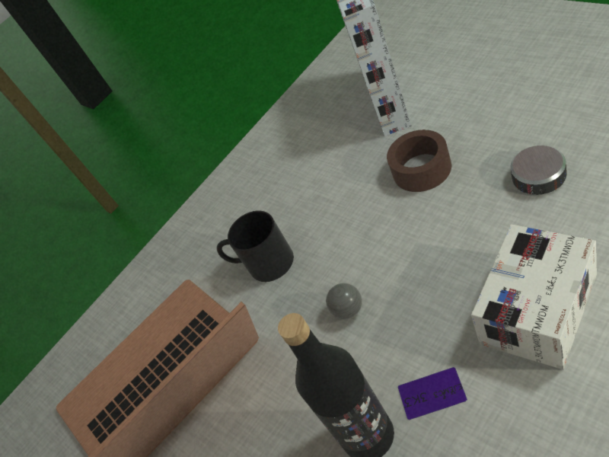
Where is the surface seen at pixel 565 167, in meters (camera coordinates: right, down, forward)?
(0.414, -0.097, 1.030)

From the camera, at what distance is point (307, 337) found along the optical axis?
68.7 cm

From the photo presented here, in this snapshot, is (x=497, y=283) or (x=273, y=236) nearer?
(x=497, y=283)

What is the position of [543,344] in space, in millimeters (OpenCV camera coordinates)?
(307, 149, 834)

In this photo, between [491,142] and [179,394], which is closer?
[179,394]

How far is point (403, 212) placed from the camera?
3.700 ft

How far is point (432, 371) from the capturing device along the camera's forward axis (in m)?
0.926

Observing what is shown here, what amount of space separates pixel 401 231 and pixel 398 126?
0.249m

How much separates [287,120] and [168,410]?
70.0 centimetres

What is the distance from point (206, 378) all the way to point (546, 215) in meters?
0.583

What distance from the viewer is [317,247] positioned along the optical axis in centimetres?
114.5

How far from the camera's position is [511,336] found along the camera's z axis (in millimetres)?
860

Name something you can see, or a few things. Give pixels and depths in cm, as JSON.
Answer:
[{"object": "can", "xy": [538, 170], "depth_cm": 103.9}, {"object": "box", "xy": [375, 63], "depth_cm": 113.9}, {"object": "bottle", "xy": [337, 391], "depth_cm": 73.8}, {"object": "mug", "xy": [263, 256], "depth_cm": 108.4}]

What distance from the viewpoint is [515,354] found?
896 millimetres

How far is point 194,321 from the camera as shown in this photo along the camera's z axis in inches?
44.09

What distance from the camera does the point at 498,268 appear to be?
0.897 meters

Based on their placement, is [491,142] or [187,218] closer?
[491,142]

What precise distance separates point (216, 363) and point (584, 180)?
0.646 meters
